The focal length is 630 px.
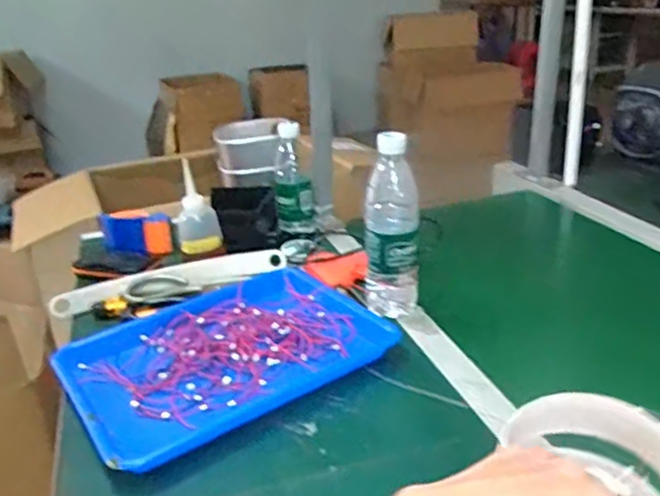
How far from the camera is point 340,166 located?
145.2 cm

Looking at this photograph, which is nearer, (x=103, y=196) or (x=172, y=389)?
(x=172, y=389)

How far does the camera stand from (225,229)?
3.167 ft

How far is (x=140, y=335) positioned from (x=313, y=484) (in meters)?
0.327

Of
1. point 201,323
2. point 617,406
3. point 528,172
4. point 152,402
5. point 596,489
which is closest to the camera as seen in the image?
point 596,489

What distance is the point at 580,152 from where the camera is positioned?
44.65 inches

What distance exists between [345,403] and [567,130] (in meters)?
0.741

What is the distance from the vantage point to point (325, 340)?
72.6 centimetres

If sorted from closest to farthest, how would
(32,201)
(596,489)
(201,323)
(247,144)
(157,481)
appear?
(596,489) → (157,481) → (201,323) → (247,144) → (32,201)

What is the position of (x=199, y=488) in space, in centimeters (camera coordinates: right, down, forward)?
(-11.3, 20.7, 54.0)

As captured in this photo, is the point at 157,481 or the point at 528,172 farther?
the point at 528,172

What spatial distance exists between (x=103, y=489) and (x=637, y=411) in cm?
43.0

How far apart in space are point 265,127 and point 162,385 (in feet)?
1.910

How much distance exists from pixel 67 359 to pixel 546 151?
2.896 ft

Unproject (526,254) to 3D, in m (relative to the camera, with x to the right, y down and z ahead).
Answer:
(0.377, 0.012, 1.202)

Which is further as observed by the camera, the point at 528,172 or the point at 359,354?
the point at 528,172

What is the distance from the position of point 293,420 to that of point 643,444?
31.6 cm

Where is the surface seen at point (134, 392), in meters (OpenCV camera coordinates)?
(-0.210, 0.156, 0.673)

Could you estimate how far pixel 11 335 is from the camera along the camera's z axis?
4.124 feet

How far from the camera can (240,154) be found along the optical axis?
1035 millimetres

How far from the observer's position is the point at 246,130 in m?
1.117

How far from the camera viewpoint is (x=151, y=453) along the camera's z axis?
0.568 meters

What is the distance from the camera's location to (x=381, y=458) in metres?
0.582
